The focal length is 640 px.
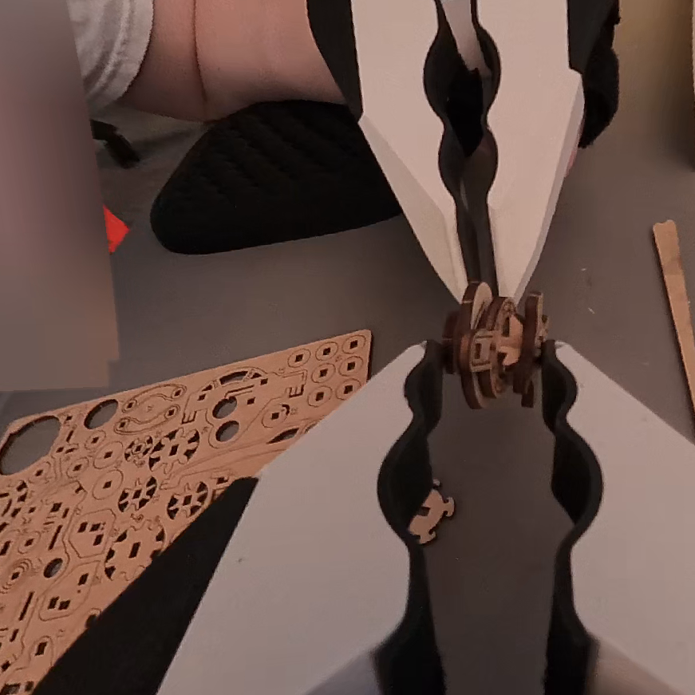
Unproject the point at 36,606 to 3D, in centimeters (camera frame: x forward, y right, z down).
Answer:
(25.1, -10.3, 9.3)

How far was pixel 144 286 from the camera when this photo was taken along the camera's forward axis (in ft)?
1.254

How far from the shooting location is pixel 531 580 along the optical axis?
170mm

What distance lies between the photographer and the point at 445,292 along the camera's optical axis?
0.884ft

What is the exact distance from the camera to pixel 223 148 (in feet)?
1.353

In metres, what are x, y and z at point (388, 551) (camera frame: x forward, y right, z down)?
(0.081, 0.006, 0.026)

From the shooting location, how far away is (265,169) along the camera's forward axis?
14.80 inches

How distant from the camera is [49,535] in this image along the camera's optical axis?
274 millimetres

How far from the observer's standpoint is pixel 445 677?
16.4 centimetres

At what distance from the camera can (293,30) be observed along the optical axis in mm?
379

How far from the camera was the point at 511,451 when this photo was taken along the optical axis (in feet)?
0.664
